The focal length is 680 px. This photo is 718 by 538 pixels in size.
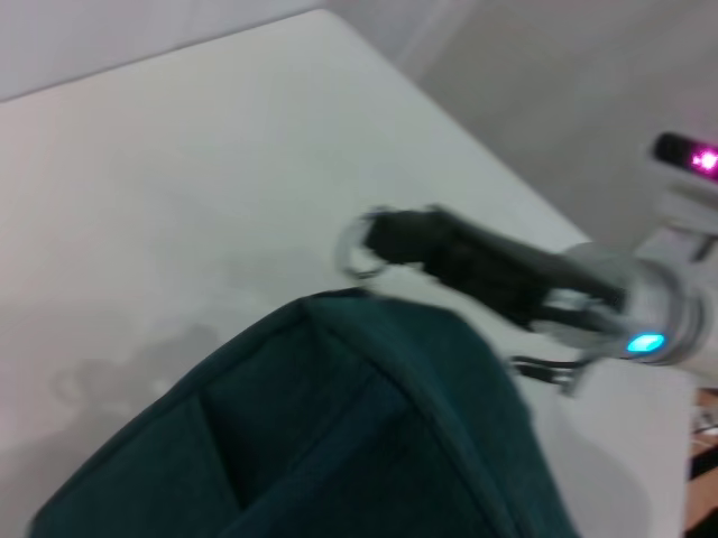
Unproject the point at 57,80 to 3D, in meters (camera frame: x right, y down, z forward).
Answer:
(-0.205, -0.134, 0.481)

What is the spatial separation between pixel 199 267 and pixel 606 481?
1.211 feet

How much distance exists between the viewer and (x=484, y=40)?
137.3 cm

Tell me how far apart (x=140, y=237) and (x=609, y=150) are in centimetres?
118.3

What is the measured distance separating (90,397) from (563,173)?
4.177 feet

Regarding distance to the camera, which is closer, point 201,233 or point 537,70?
point 201,233

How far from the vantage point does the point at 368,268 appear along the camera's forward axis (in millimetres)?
555

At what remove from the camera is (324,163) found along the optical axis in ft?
2.010

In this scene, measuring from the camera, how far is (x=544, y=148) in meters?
1.445

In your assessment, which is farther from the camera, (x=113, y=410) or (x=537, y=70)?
(x=537, y=70)

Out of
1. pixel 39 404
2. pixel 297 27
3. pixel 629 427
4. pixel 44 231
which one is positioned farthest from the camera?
pixel 297 27

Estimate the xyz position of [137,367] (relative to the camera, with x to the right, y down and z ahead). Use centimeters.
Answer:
(-12.2, 5.4, 39.1)

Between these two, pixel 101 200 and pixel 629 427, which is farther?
pixel 629 427

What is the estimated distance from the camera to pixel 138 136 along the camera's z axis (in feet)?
1.658

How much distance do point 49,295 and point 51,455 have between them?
0.320ft

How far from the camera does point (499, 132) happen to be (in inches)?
57.32

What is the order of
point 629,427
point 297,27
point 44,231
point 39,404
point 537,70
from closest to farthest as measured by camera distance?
point 39,404
point 44,231
point 629,427
point 297,27
point 537,70

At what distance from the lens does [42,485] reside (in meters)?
0.327

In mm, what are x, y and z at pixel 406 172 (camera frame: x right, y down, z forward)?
(55, -100, 680)

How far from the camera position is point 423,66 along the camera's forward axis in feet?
4.642

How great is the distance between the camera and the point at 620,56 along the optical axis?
1310 mm

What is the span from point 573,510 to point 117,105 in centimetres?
45.5

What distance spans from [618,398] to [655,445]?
0.170 ft
